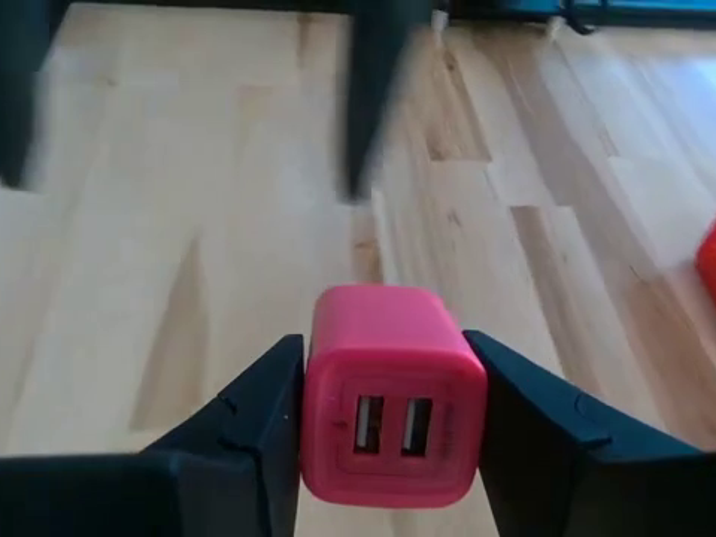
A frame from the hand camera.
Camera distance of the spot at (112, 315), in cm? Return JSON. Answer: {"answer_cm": 24.2}
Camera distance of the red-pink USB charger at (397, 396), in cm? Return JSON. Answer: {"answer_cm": 8.2}
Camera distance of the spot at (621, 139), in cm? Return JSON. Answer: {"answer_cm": 36.6}
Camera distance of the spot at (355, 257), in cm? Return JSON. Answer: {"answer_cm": 27.9}
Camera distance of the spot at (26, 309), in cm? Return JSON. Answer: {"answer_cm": 23.8}
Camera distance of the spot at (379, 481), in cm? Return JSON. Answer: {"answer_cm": 8.5}
